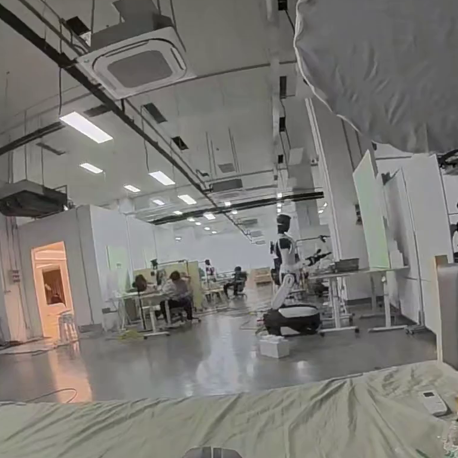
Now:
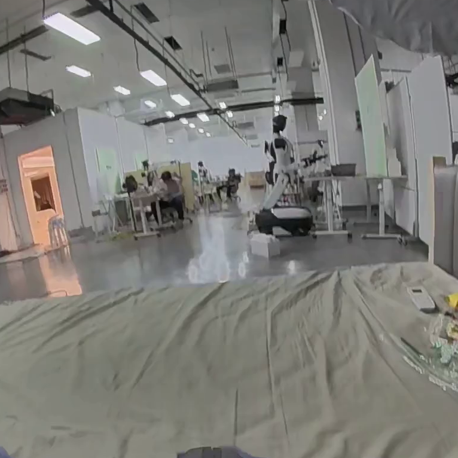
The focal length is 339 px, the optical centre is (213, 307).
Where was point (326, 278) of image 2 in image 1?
[339, 387]
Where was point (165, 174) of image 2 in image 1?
[174, 274]
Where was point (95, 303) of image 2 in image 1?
[111, 414]
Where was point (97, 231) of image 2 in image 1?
[107, 328]
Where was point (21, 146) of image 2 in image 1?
[35, 238]
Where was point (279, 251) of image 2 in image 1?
[288, 351]
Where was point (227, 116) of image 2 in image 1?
[232, 214]
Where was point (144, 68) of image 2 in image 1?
[153, 168]
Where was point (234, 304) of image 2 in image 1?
[251, 420]
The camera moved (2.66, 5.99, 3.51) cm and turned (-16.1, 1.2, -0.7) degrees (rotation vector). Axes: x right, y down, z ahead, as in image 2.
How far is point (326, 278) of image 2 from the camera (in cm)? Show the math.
Match in image 1: (339, 387)
Lens distortion: too large to triangulate
Depth ≈ 106.6 cm
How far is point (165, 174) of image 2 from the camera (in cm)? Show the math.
Match in image 1: (174, 274)
Lens distortion: too large to triangulate
Depth ≈ 615.1 cm
